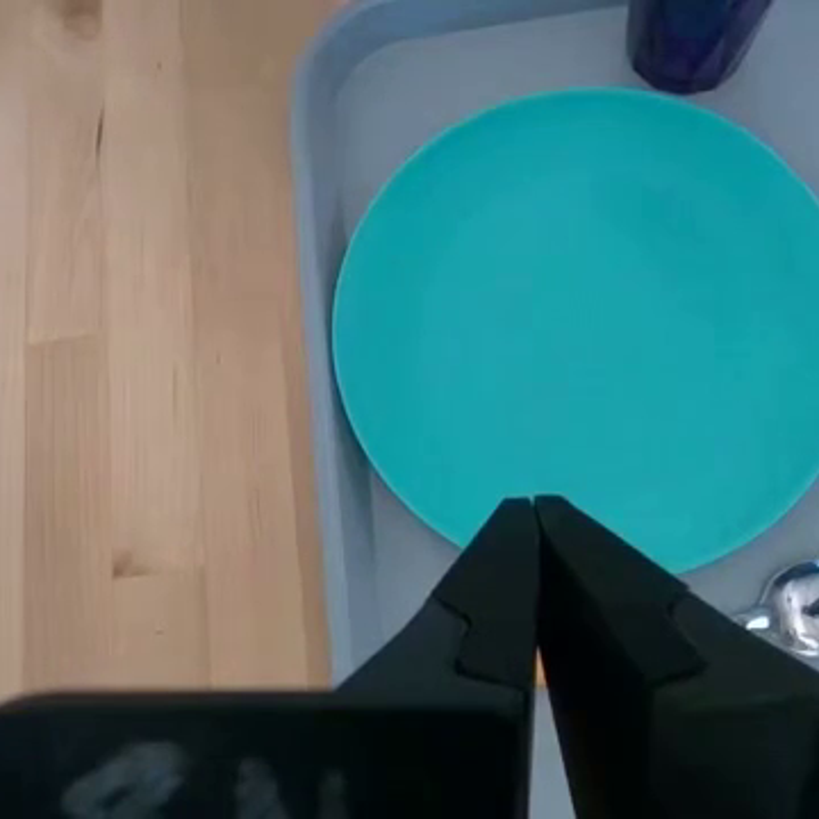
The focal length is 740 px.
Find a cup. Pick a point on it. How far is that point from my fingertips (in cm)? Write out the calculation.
Where the fingertips would meet: at (528, 532), depth ≈ 10.9 cm
Cup: at (695, 37), depth ≈ 35.9 cm
Ahead = object depth - fingertip depth = 35.9 - 10.9 = 25.0 cm
Right of the fingertips ≈ 10.6 cm
Down from the fingertips ≈ -19.9 cm
Distance = √(ahead² + right² + down²) = √(25.0² + 10.6² + (-19.9)²) = 33.7 cm
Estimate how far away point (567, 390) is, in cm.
36.0
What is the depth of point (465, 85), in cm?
40.6
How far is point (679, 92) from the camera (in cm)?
39.5
